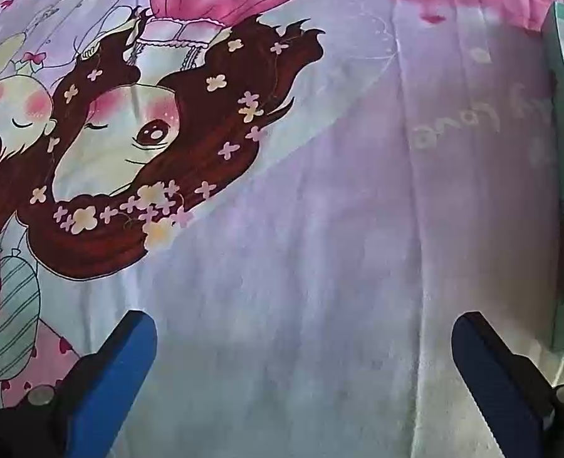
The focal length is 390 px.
1. Give the pixel coordinates of the cartoon-print cloth.
[303, 187]
2. Find the distance between the point at [347, 64] and the camera.
20.5 centimeters, roughly.
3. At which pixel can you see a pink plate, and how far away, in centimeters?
I don't see the pink plate anywhere in the frame.
